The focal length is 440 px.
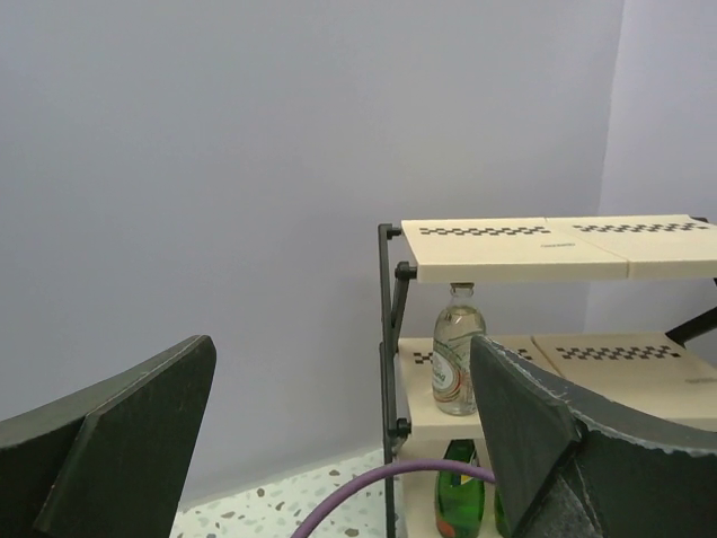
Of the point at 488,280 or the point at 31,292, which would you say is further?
the point at 31,292

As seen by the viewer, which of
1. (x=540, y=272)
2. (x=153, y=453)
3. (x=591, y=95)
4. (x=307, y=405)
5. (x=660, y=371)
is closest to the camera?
(x=153, y=453)

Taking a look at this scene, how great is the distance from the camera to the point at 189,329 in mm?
673

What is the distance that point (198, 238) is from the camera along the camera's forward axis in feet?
2.128

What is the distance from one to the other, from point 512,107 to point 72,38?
0.688 metres

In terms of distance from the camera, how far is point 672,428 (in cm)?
7.5

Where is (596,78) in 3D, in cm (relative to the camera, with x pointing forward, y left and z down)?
(86.4, -47.6, -38.0)

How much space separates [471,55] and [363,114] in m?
0.228

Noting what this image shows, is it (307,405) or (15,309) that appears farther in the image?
(307,405)

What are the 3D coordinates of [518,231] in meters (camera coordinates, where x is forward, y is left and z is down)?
(0.630, -0.230, -0.054)

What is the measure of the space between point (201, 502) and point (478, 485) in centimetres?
45.3

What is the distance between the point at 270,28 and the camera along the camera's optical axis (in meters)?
0.620

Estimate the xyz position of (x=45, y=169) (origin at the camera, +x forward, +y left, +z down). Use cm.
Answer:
(55.7, 39.7, -12.6)

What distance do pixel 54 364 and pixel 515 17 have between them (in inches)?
36.27

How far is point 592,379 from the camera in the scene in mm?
619

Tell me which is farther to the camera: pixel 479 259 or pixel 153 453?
pixel 479 259

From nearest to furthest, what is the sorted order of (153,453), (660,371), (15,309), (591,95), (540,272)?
(153,453)
(540,272)
(15,309)
(660,371)
(591,95)

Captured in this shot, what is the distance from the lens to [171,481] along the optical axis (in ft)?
0.376

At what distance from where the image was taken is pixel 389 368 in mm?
577

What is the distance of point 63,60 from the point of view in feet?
1.764

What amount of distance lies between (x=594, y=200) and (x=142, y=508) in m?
1.033

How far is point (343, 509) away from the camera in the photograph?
697 millimetres

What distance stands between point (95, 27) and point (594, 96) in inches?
34.14
